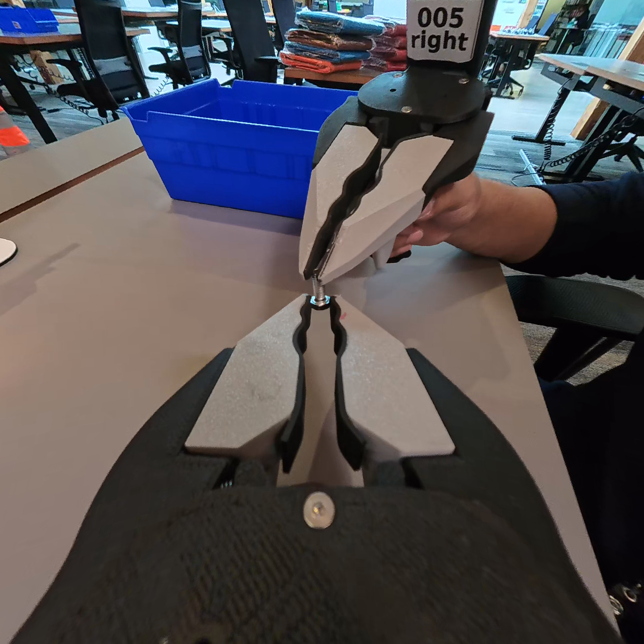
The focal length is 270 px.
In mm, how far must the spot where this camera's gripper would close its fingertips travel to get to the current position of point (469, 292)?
191

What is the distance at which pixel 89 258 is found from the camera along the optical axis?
0.285m

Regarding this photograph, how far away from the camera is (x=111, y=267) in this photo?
277 mm

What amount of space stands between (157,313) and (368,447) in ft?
0.772

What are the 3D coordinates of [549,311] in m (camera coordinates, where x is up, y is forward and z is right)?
(0.014, 0.347, 0.293)

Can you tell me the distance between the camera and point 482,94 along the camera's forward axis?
5.90 inches

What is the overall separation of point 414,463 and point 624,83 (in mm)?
2726

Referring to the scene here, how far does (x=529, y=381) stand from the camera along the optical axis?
20.7 cm

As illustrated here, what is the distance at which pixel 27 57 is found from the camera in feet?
10.748

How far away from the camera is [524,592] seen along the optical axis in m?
0.041

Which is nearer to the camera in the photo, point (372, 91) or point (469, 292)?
point (372, 91)

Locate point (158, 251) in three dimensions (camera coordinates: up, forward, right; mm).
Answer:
(77, 297, -180)

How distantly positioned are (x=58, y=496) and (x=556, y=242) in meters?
0.458

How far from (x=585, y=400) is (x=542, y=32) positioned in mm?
6915

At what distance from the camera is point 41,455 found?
16.2 centimetres

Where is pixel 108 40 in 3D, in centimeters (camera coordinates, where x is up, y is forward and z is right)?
(215.0, 206.3, -163.2)

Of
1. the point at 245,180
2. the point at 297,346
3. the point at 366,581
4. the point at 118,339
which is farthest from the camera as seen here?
the point at 245,180

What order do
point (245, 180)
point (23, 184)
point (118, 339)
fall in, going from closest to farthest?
point (118, 339), point (245, 180), point (23, 184)

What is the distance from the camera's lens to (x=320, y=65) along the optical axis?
1.321 m

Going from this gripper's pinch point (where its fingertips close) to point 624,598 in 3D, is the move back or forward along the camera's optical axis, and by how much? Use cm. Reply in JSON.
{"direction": "forward", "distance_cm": 3.1}

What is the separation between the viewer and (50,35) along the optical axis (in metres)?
1.781

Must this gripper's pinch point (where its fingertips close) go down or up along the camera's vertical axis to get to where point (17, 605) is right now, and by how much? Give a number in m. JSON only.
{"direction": "down", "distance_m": 0.143}

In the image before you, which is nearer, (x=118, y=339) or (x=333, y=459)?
(x=333, y=459)

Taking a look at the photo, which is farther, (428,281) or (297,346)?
(428,281)

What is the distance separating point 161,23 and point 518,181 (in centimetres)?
414.1

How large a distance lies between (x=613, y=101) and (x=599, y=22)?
175.10 inches

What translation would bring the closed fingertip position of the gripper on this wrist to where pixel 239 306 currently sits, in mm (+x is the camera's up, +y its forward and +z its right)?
(0, 95, -75)
